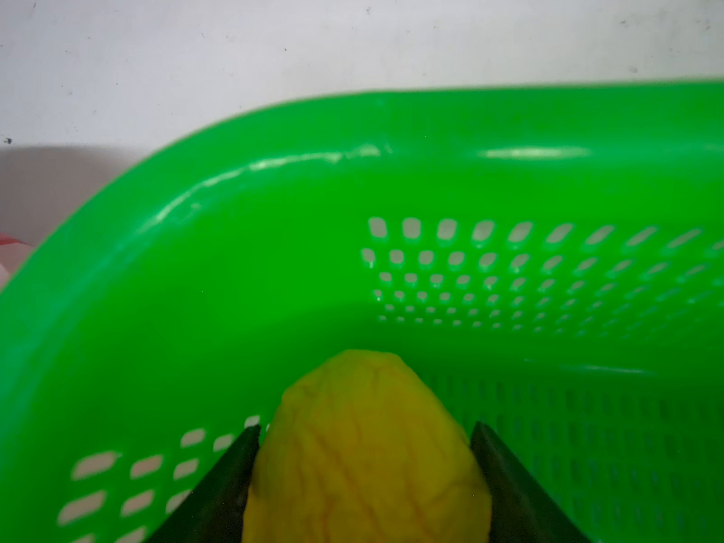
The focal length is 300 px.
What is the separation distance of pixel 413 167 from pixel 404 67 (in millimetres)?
152

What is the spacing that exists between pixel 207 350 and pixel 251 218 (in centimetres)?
3.8

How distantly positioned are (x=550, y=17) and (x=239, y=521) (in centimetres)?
24.8

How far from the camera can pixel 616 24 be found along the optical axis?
15.8 cm

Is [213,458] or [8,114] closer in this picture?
[213,458]

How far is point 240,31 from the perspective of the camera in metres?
0.199

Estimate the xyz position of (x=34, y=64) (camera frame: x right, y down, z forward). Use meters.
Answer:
(-0.237, -0.141, 0.222)

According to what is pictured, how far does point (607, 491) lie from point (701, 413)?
0.148 feet

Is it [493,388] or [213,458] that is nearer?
[213,458]

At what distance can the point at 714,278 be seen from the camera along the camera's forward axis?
0.218 ft

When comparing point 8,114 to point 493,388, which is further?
point 8,114

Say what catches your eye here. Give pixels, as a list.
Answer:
- yellow ball (366, 475)
- yellow fruit (366, 446)

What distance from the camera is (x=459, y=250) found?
0.070 metres

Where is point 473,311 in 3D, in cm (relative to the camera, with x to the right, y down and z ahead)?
(3.8, 1.3, 10.3)

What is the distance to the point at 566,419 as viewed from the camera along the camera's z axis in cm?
11.9

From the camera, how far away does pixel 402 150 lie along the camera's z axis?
0.052 metres

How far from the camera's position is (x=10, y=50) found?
0.755ft

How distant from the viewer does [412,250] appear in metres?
0.073
